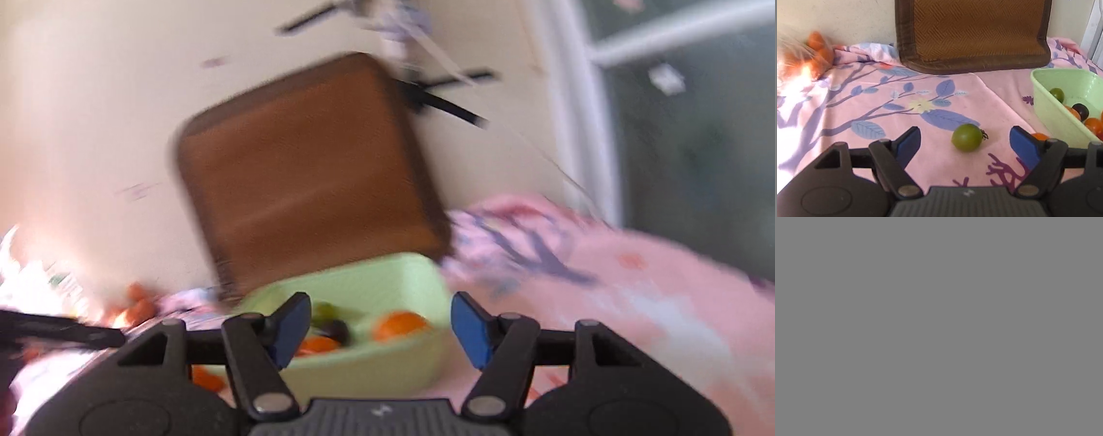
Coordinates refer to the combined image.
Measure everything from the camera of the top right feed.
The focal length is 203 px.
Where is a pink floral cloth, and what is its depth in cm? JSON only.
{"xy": [882, 103], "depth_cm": 23.7}
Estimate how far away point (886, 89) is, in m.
0.266
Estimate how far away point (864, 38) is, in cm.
34.2
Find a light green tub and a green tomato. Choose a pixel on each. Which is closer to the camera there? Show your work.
Light green tub: at (1053, 111), depth: about 21.9 cm
Green tomato: at (967, 137), depth: about 18.3 cm
Comparison: 18.3 < 21.9
Answer: green tomato
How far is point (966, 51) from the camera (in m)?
0.410
